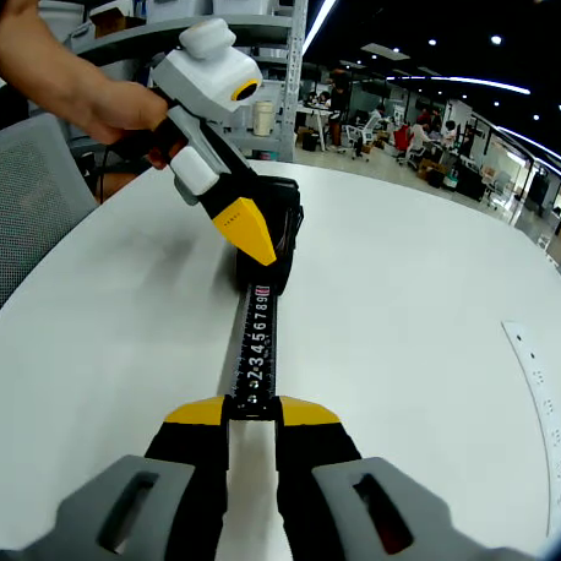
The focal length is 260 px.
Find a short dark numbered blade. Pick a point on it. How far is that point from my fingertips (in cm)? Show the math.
Where the fingertips would meet: at (263, 394), depth ~ 12.5 cm
Short dark numbered blade: at (255, 370), depth ~ 13.1 cm
Ahead = object depth - fingertip depth = 13.1 - 12.5 = 0.6 cm
Right of the fingertips ~ -0.4 cm
Down from the fingertips ~ -1.2 cm
Straight-line distance = sqrt(ahead**2 + right**2 + down**2) = sqrt(0.6**2 + (-0.4)**2 + (-1.2)**2) = 1.4 cm
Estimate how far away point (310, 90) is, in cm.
383.3
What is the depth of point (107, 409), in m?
0.132
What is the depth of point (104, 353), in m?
0.165
